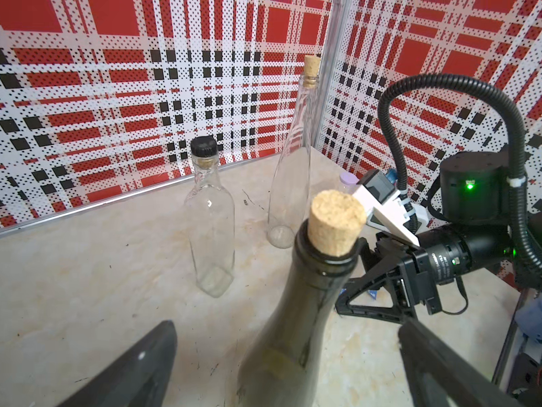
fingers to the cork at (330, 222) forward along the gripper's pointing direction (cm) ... 1.4
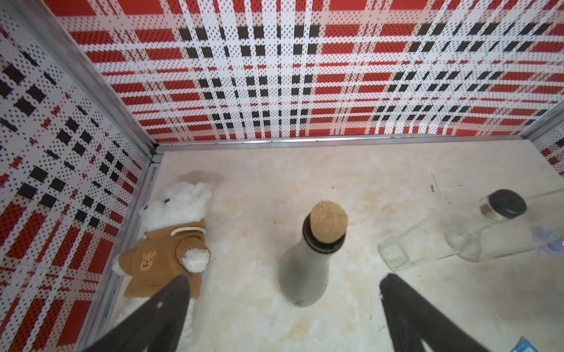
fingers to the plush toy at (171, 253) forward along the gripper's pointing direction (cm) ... 18.2
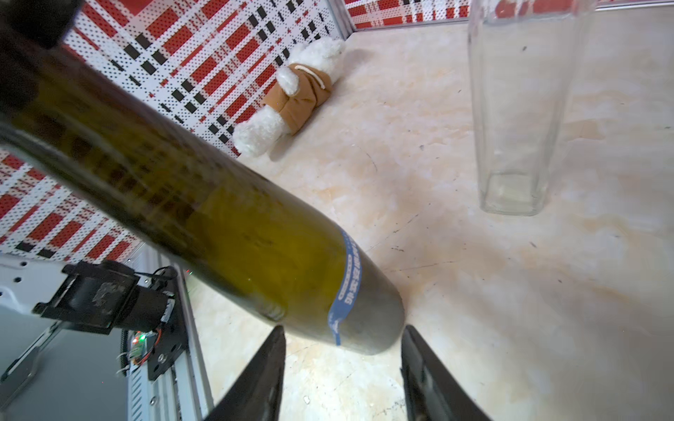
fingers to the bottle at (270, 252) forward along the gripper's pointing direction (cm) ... 2.9
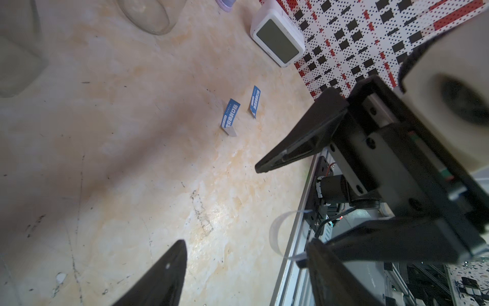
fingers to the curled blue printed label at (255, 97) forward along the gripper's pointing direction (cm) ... 31.5
